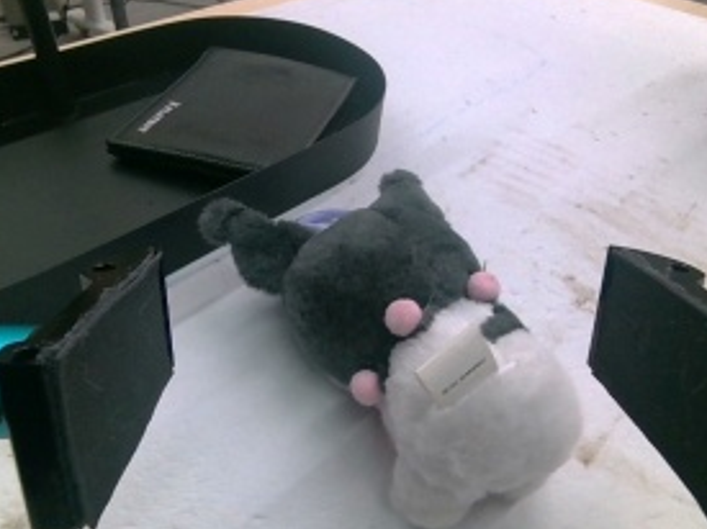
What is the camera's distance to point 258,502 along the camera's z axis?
161 millimetres

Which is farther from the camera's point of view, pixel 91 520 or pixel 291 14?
pixel 291 14

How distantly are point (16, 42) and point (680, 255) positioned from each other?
1.941 m

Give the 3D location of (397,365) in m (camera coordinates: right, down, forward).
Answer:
(0.012, 0.028, 0.152)

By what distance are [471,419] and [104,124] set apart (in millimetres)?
261

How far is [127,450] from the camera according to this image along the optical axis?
83 mm

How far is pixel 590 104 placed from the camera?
366mm

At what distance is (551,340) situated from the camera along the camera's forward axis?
0.712 ft

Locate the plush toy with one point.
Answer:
(430,350)

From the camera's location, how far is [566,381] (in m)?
0.151

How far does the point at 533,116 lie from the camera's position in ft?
1.137

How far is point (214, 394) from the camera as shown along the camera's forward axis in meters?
0.186

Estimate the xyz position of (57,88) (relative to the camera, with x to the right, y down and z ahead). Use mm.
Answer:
(-157, -93, 289)

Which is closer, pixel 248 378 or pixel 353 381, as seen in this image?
pixel 353 381

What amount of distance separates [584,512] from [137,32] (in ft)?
1.056

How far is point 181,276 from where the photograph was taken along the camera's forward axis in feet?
0.735

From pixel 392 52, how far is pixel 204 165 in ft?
0.655

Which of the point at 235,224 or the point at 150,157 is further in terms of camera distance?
the point at 150,157
